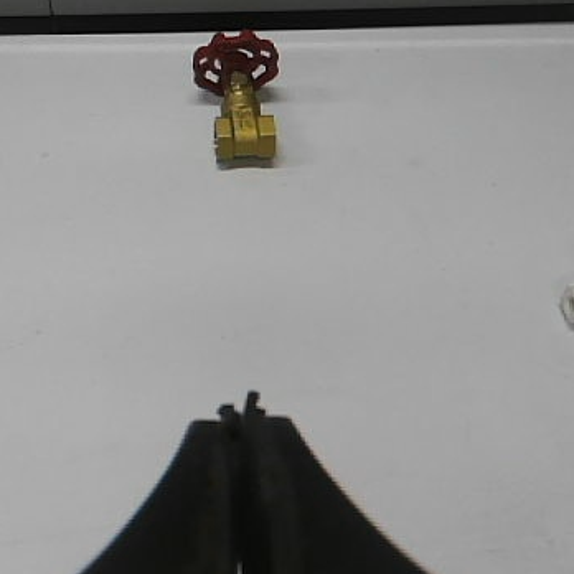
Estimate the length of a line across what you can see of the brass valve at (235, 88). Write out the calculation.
True size ≈ 7.3 cm
Endpoints: (235, 37), (235, 159)
Size in the image = 159 − 37 = 122 px
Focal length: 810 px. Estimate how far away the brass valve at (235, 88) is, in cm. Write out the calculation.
Distance from the camera = focal length × true size ÷ size in the image = 810 × 7.3 ÷ 122 = 48.5 cm
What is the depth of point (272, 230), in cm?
43.9
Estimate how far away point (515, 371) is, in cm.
38.5
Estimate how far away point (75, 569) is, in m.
0.319
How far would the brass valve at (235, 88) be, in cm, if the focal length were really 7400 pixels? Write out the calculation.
Distance from the camera = focal length × true size ÷ size in the image = 7400 × 7.3 ÷ 122 = 442.8 cm
